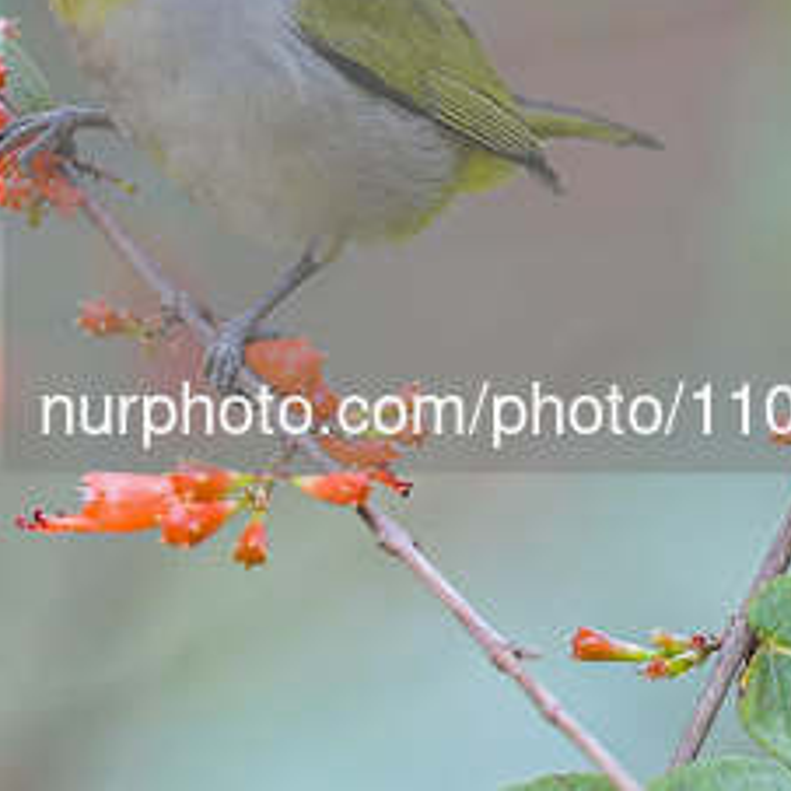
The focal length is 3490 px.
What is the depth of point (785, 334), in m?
0.577
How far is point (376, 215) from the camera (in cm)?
54.5
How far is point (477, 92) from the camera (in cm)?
55.6
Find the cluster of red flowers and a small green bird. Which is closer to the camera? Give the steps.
Cluster of red flowers: at (197, 505), depth: about 43.0 cm
Small green bird: at (264, 47), depth: about 53.3 cm
Comparison: 43.0 < 53.3
Closer to the camera: cluster of red flowers
